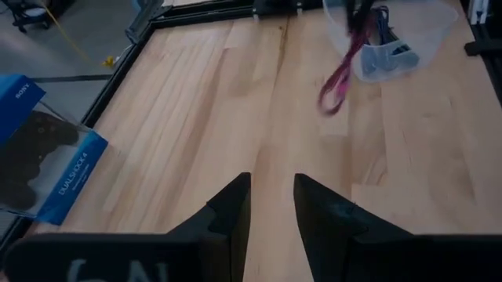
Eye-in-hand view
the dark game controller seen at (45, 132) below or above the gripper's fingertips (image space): above
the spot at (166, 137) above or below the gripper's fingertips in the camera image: above
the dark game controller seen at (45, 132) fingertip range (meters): 0.448
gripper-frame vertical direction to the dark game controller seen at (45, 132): down
